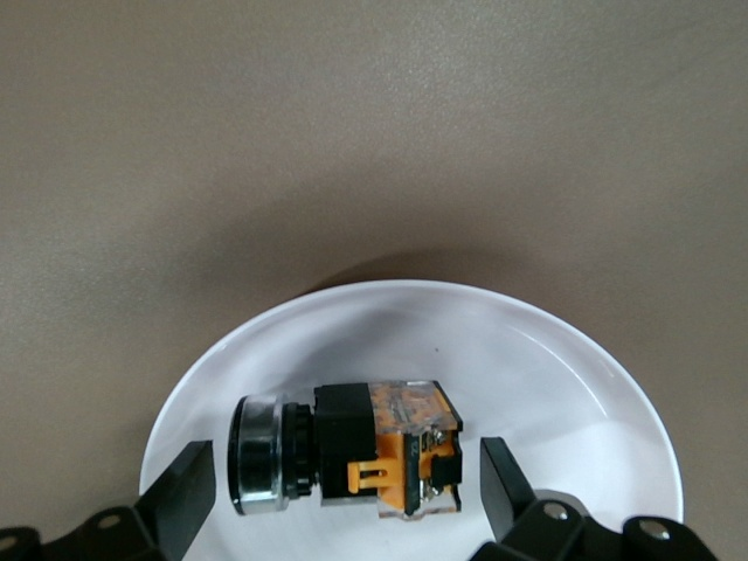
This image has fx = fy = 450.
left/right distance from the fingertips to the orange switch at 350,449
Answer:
right: 3 mm
